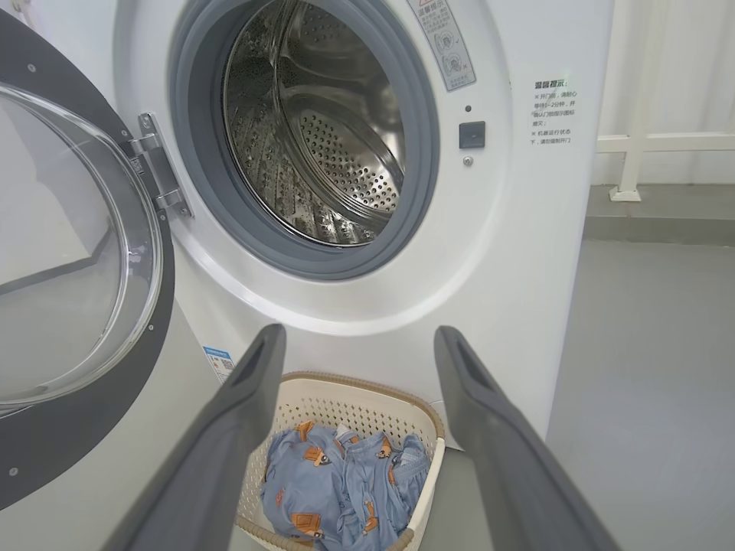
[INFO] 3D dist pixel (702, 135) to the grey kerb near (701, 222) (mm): 212
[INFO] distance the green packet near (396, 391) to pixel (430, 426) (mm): Can't see any green packet
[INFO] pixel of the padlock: No padlock in this image
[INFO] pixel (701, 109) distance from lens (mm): 912
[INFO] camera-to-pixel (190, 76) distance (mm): 400
